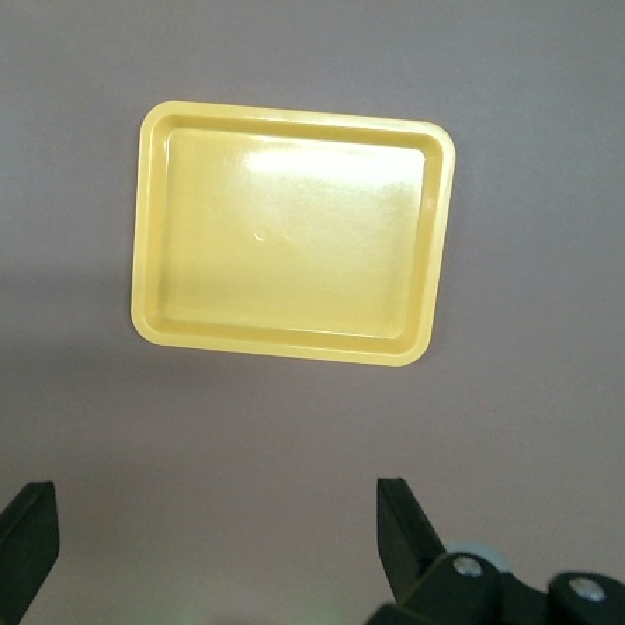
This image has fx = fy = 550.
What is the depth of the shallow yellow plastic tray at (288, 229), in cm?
59.7
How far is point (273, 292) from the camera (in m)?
0.62
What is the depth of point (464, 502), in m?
0.65
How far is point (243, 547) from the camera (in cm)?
67.1
